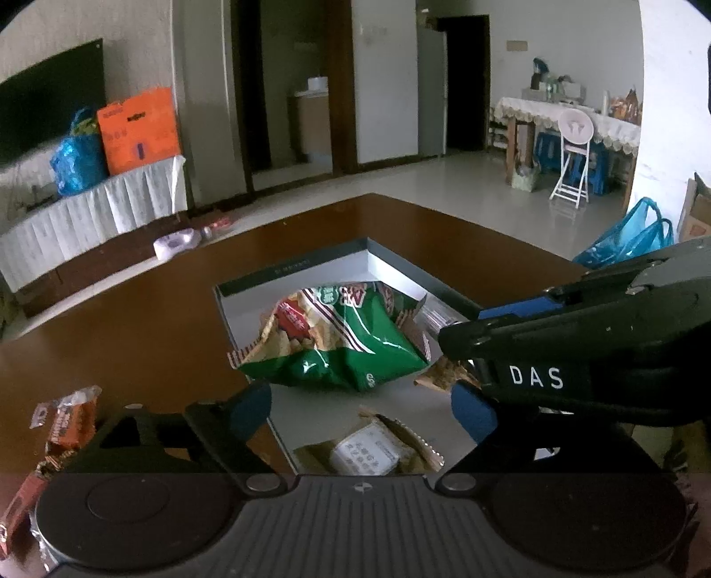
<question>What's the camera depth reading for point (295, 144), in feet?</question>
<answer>Approx. 11.4 ft</answer>
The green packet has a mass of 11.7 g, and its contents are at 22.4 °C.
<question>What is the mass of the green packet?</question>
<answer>The green packet has a mass of 11.7 g.</answer>
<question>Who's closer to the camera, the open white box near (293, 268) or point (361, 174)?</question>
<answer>The open white box near (293, 268)</answer>
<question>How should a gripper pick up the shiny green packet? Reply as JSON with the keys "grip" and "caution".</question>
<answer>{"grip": "close gently on the middle of the packet", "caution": "avoid squeezing hard, as the wrapper could burst or its contents could be crushed"}</answer>
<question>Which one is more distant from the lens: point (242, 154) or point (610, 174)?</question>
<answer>Point (610, 174)</answer>
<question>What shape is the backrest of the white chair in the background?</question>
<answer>The backrest of the white chair is round.</answer>
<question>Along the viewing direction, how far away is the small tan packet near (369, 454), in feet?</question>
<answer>Approx. 0.5 ft</answer>
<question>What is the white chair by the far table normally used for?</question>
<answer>It is normally used for sitting on.</answer>
